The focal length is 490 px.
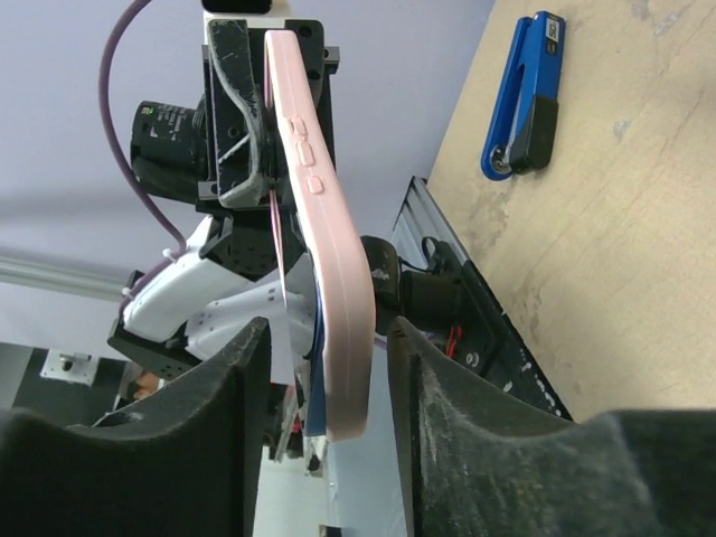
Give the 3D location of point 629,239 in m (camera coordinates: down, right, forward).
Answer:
(-0.019, 0.178, 0.327)

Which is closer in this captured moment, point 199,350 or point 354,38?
point 199,350

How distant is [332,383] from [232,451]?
0.04 meters

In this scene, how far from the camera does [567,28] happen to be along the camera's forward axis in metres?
0.44

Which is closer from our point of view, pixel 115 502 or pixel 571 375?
pixel 115 502

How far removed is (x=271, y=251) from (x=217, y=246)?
0.04m

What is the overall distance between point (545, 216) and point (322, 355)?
1.166 ft

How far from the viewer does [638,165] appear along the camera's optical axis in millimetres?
332

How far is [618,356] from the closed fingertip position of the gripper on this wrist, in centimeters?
24.6

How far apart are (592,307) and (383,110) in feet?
1.49

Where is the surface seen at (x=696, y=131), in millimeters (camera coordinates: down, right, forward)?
(-81, 199, 294)

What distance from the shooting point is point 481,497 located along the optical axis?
0.187ft

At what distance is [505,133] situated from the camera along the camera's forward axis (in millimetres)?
466

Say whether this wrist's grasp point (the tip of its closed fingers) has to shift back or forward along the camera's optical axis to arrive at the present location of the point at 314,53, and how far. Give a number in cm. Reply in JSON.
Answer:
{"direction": "forward", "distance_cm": 10.9}

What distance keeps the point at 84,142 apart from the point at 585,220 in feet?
2.15

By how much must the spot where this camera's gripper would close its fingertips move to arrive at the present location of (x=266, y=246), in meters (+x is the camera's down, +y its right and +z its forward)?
(-0.035, -0.066, 0.244)

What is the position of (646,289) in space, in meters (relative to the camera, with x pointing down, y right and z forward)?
(0.013, 0.178, 0.307)

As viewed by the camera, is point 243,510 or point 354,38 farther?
point 354,38

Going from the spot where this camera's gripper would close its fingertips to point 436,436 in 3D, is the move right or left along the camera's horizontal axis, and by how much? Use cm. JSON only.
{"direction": "right", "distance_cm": 2.1}

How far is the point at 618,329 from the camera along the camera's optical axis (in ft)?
1.06

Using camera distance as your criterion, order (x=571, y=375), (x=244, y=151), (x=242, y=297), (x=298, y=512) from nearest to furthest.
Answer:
1. (x=244, y=151)
2. (x=571, y=375)
3. (x=242, y=297)
4. (x=298, y=512)

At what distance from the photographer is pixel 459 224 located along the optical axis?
0.59 meters

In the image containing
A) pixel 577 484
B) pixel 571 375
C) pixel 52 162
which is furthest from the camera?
pixel 52 162

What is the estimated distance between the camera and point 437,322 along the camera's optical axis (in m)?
0.51

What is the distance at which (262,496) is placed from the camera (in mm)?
2736

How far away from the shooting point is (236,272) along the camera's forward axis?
42.5 centimetres

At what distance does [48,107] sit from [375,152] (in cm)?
46.2
